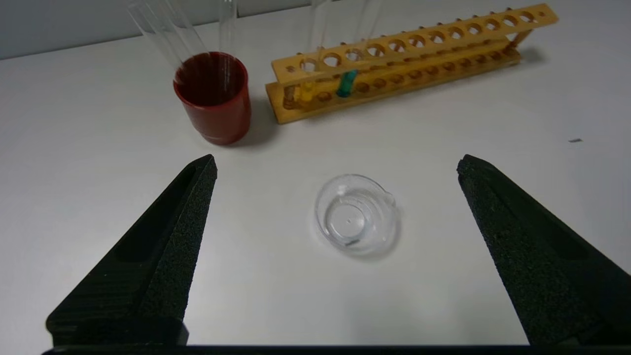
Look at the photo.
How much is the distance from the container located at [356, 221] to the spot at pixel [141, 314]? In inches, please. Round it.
13 inches.
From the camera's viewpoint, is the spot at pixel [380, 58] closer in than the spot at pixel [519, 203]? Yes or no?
No.
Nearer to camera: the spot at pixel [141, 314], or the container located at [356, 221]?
The spot at pixel [141, 314].
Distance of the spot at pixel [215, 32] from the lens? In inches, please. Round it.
20 inches.
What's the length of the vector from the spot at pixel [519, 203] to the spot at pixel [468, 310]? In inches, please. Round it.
13 inches.
